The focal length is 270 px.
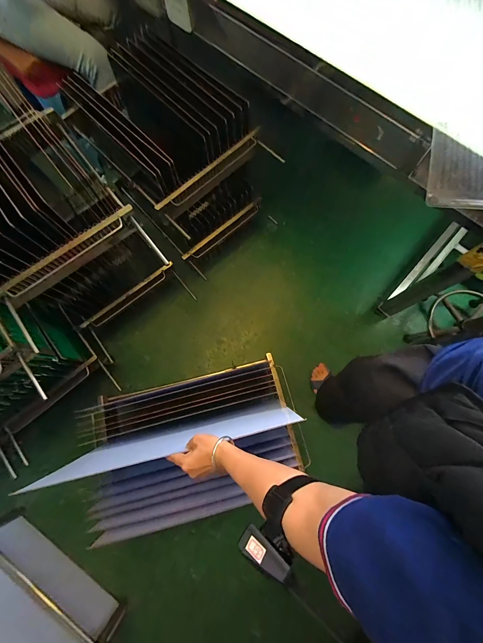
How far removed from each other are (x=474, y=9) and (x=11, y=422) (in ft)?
6.05

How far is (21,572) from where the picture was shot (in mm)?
910

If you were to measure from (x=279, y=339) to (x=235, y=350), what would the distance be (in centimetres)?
24.2

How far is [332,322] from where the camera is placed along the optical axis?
4.463ft

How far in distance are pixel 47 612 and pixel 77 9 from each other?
2.26m

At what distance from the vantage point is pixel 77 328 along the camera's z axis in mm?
1038

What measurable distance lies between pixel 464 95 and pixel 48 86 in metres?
1.60

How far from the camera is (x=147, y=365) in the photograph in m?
1.33

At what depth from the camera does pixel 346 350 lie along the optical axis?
1.32 m

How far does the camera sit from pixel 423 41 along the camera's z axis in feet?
2.61

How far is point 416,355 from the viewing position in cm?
51.0

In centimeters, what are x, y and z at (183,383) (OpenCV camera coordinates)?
(-21.1, 22.6, 97.4)

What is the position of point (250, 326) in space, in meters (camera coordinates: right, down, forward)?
(0.046, 0.025, 1.328)

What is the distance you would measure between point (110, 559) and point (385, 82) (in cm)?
213.2

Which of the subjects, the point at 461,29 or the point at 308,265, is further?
the point at 308,265

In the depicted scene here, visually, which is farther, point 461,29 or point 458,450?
point 461,29

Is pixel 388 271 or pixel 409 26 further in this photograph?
pixel 388 271

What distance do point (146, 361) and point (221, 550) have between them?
3.234 ft

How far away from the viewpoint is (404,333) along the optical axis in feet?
4.05

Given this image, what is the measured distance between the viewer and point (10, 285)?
0.68 metres

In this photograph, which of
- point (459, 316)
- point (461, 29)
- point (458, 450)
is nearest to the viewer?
point (458, 450)

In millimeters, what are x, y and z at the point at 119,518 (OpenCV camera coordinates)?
(-326, 528, 715)

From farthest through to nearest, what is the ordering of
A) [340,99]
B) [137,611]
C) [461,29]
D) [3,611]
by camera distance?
1. [137,611]
2. [3,611]
3. [461,29]
4. [340,99]
